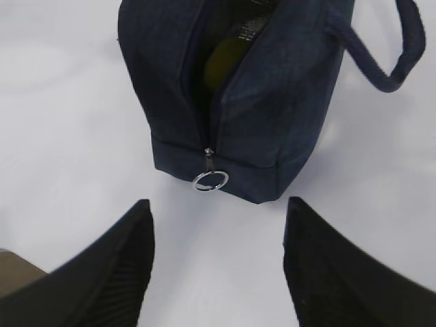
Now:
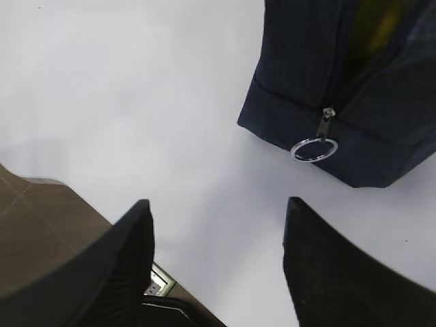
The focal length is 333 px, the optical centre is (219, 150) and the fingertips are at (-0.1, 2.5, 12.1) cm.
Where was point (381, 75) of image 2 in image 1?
[224, 124]
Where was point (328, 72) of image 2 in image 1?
[194, 124]
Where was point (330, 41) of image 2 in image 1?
[185, 104]
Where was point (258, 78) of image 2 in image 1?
[153, 134]
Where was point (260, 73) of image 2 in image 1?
[153, 131]
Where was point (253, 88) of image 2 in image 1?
[153, 141]
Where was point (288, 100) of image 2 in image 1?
[179, 147]
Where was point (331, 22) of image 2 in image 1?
[179, 92]
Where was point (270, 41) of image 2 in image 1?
[148, 108]
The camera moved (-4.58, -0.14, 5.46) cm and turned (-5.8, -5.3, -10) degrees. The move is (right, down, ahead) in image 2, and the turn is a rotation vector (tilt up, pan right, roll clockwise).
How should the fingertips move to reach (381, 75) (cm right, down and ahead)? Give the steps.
Same point in image 1: (224, 124)
Lens distortion: small
Without the rotation = (224, 124) rotated by (5.8, 5.3, 10) degrees = (263, 94)
Disparity in x = 263 − 381 = -118 px
Pixels from centre = 263 − 219 = 44 px
Depth = (focal length × move right − pixels from centre × move ahead) / disparity = (333 × (-4.58) − 44 × 5.46) / (-118) = (-1525.14 − 240.24) / (-118) = -1765.38 / (-118) = 15.0 cm
Right of the camera = (x − centre x) × depth / focal length = (381 − 219) × 15.0 / 333 = 7.3 cm
Down from the camera = (y − centre y) × depth / focal length = (75 − 150) × 15.0 / 333 = -3.4 cm
From the fingertips = (right, down, depth) − fingertips = (7.3, -3.4, 15.0) − (-0.1, 2.5, 12.1) = (7.4, -5.9, 2.9) cm
Is that point where the fingertips would close? no
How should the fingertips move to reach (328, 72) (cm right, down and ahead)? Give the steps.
Same point in image 1: (194, 124)
Lens distortion: small
Without the rotation = (194, 124) rotated by (5.8, 5.3, 10) degrees = (233, 89)
Disparity in x = 233 − 328 = -95 px
Pixels from centre = 233 − 219 = 14 px
Depth = (focal length × move right − pixels from centre × move ahead) / disparity = (333 × (-4.58) − 14 × 5.46) / (-95) = (-1525.14 − 76.44) / (-95) = -1601.58 / (-95) = 16.9 cm
Right of the camera = (x − centre x) × depth / focal length = (328 − 219) × 16.9 / 333 = 5.5 cm
Down from the camera = (y − centre y) × depth / focal length = (72 − 150) × 16.9 / 333 = -4.0 cm
From the fingertips = (right, down, depth) − fingertips = (5.5, -4.0, 16.9) − (-0.1, 2.5, 12.1) = (5.6, -6.5, 4.8) cm
Is that point where the fingertips would close? no
